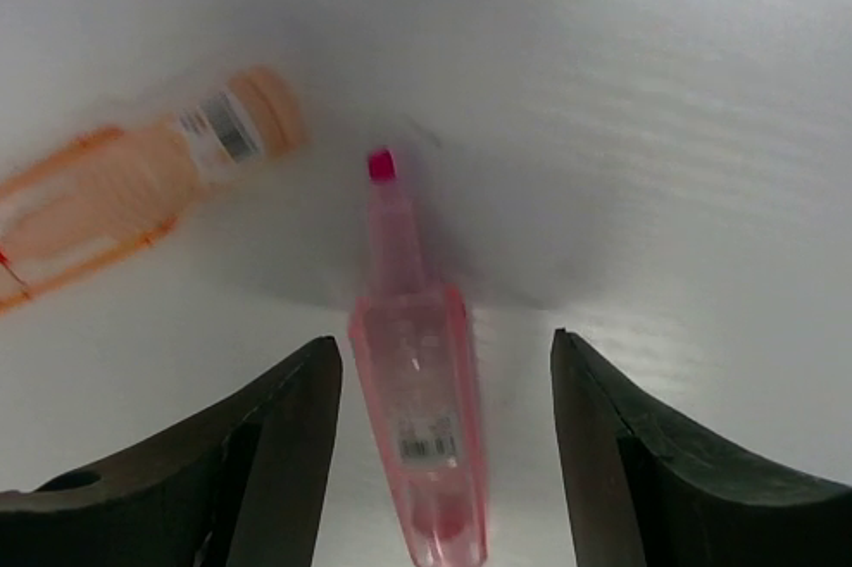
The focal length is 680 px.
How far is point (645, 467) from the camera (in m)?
0.077
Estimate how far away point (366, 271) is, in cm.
15.7
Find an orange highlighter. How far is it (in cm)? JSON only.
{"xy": [88, 211], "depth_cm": 14.0}
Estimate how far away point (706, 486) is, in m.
0.067
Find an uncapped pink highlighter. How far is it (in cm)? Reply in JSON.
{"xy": [423, 445], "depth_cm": 16.1}
